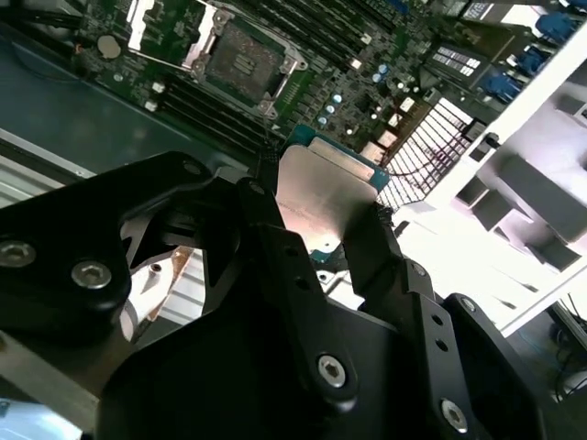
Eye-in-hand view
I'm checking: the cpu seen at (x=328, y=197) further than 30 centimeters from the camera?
No
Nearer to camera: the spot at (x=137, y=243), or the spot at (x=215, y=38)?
spot at (x=137, y=243)
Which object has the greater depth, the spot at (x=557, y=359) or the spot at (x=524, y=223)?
spot at (x=557, y=359)
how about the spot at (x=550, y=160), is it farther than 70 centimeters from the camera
No
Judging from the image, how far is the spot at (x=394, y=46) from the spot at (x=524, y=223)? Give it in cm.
28.1
